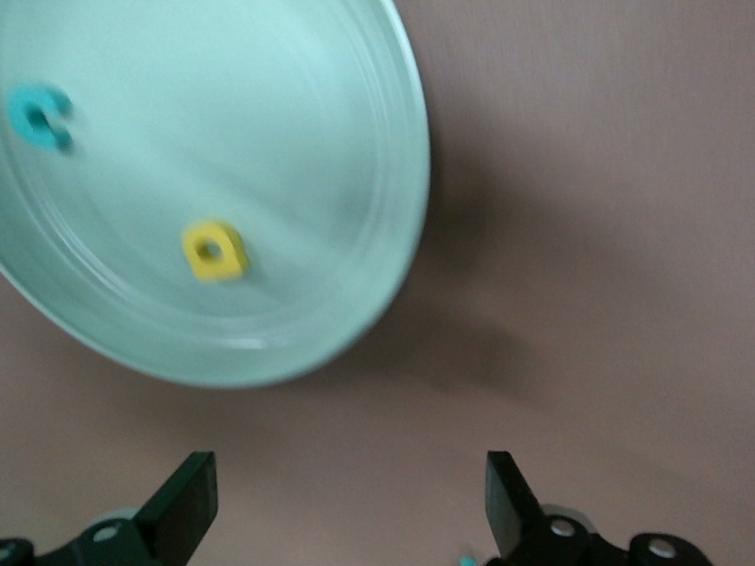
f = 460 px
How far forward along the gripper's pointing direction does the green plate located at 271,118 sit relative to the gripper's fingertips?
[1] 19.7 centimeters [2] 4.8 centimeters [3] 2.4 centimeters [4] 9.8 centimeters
[3]
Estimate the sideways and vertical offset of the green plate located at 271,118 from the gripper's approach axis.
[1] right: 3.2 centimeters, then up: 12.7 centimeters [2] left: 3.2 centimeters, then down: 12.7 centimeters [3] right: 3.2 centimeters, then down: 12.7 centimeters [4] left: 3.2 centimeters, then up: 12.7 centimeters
[4]
